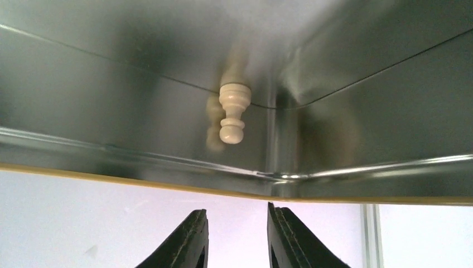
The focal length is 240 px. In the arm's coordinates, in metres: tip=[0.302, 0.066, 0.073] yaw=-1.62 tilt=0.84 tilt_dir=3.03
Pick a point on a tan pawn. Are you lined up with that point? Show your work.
Tan pawn: pixel (235, 92)
Spot straight below the gripper: (250, 77)
Offset right in the picture: about -0.007 m
Offset up in the picture: about -0.006 m
Picture right, in the arm's axes = (cos(yaw), sin(yaw)) = (cos(-1.62), sin(-1.62)) = (-0.049, -0.999)
Picture up, in the arm's axes = (-sin(yaw), cos(yaw)) = (0.999, -0.049)
Move = offset right * picture right + offset up * picture up = -0.007 * (-0.049, -0.999) + (-0.006) * (0.999, -0.049) = (-0.006, 0.007) m
New position = tip + move = (0.302, 0.066) + (-0.006, 0.007) = (0.296, 0.073) m
Distance to move = sqrt((-0.006)^2 + 0.007^2) = 0.009 m
Lined up (within 0.02 m)? 0.009 < 0.02, so yes
